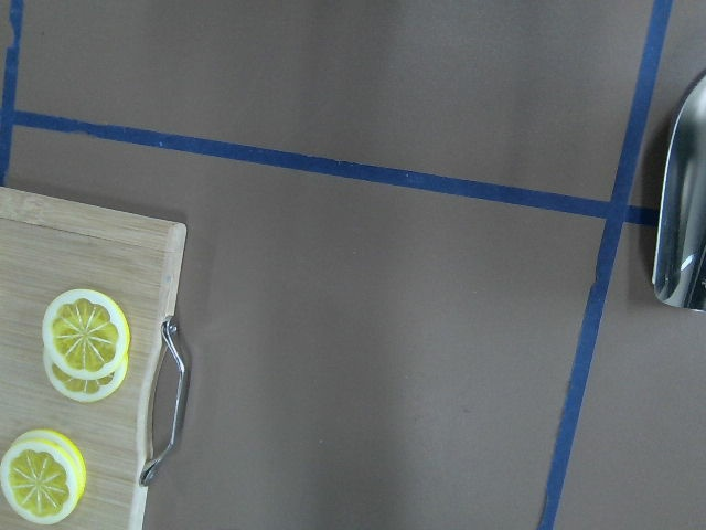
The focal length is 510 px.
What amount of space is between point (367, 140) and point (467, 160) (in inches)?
2.45

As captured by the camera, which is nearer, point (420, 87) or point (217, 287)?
point (420, 87)

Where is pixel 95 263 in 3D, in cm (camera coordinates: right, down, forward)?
(-16.8, 0.0, 33.0)

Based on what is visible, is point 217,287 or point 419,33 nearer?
point 419,33

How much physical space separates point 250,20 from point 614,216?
253 mm

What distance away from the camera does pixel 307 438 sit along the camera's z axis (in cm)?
34.1

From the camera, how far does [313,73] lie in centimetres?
31.8

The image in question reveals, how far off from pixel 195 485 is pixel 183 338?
10.4 cm

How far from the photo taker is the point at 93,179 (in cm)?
34.2

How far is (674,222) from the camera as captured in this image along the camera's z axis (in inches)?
11.15

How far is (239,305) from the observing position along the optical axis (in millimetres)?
338

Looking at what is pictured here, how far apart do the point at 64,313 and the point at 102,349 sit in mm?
34

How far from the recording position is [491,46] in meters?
0.30

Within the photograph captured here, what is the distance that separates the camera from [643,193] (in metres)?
0.30

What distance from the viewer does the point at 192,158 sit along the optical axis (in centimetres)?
33.3

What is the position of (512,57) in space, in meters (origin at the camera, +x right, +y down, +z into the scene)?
(0.094, -0.122, 0.302)

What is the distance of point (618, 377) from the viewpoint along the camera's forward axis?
1.023 ft

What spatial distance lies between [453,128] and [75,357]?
28.1 cm

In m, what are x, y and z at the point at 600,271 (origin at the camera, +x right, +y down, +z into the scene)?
(0.148, 0.005, 0.307)

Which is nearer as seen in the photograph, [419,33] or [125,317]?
[419,33]

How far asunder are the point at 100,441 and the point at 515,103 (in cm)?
34.3
